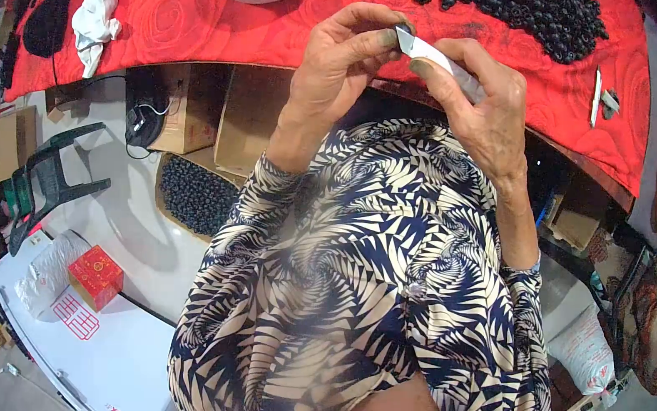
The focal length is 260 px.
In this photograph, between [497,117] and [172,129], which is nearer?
[497,117]

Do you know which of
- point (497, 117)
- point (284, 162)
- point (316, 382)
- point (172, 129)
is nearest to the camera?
point (316, 382)

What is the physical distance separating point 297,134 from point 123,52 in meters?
0.355

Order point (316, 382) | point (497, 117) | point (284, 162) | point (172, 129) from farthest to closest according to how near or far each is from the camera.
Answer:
point (172, 129), point (284, 162), point (497, 117), point (316, 382)

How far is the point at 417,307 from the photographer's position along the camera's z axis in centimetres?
17.7

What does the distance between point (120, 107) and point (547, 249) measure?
1.921 meters

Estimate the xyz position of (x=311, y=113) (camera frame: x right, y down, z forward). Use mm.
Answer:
(-14, -82, 218)

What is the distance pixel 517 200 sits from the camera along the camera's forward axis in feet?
0.610

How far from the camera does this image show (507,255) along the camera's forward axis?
27.2 centimetres

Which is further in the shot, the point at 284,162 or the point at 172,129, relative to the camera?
the point at 172,129

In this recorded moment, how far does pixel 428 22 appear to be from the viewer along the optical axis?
214 millimetres

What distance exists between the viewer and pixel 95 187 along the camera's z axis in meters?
0.939

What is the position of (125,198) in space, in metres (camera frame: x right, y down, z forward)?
(-0.949, -0.058, 0.925)

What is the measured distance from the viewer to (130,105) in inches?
22.27

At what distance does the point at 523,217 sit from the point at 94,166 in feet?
5.153

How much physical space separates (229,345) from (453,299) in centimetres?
18.6

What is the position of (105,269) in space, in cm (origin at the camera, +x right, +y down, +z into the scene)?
(-127.6, 33.2, 101.5)

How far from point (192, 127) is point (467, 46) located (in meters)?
0.695

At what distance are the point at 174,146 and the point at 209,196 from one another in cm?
18.1

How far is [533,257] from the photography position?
0.808ft

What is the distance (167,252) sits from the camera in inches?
39.95

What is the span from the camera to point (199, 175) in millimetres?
667
